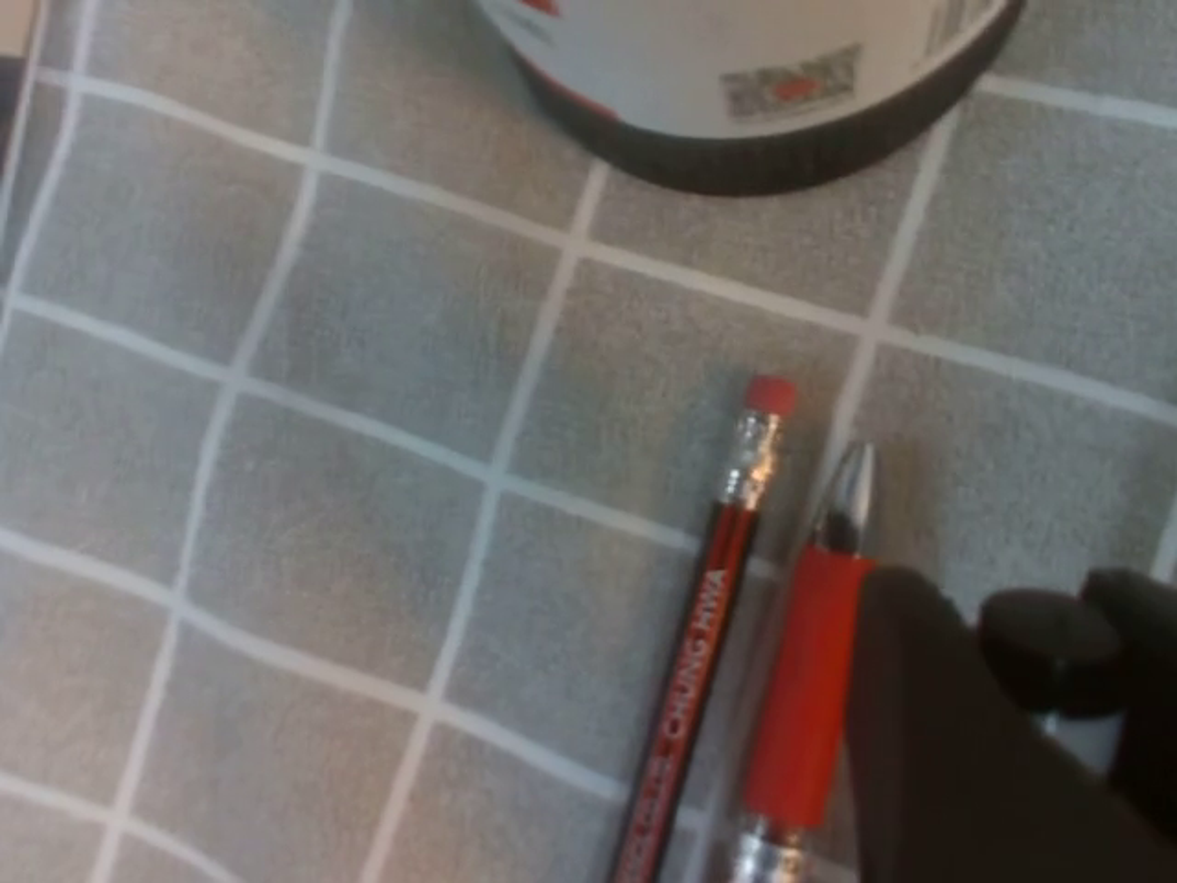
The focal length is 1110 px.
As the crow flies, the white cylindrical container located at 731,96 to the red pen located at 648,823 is 10.7 cm.
